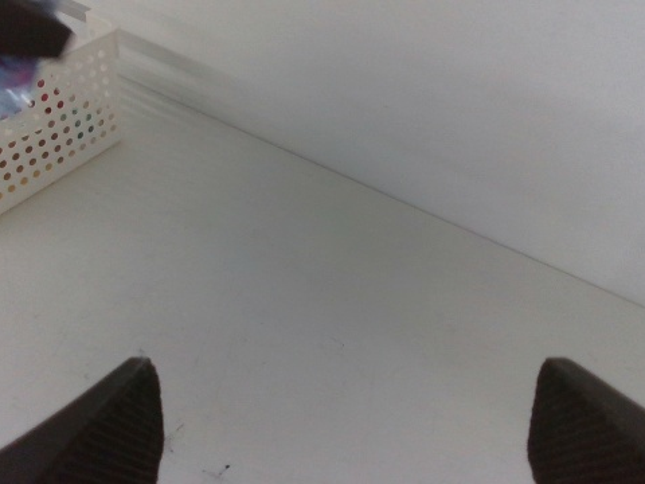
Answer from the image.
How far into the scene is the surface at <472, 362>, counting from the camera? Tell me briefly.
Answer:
It's about 21.7in away.
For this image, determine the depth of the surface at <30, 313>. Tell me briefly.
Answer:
About 21.4in.
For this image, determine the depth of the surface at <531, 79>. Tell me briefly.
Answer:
Close to 21.2in.
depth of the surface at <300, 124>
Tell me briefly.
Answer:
I'd say 28.0in.
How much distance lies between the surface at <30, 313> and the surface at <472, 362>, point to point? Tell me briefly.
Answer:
My estimate is 15.8in.
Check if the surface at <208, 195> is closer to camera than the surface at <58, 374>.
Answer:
no
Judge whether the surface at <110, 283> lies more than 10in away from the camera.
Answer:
yes
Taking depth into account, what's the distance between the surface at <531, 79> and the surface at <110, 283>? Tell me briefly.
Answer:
Best guess: 16.8in.
